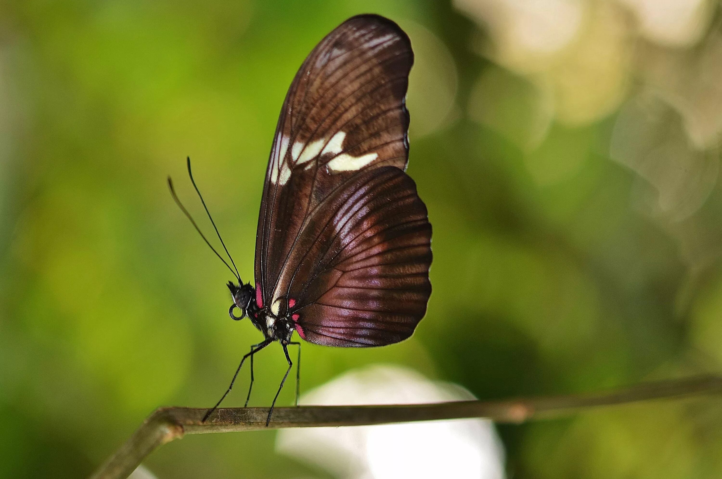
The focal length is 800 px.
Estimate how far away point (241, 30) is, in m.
0.129
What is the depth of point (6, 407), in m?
0.114
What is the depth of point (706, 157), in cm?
13.8
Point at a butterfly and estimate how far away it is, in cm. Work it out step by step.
Pixel: (338, 205)
Edge pixels: (266, 422), (367, 14)
Apparent size = √((367 - 266)² + (422 - 14)²) = 420 px
Real size ≈ 4.9 cm
Depth = focal length × real size / apparent size = 800 × 4.9 / 420 = 9.3 cm
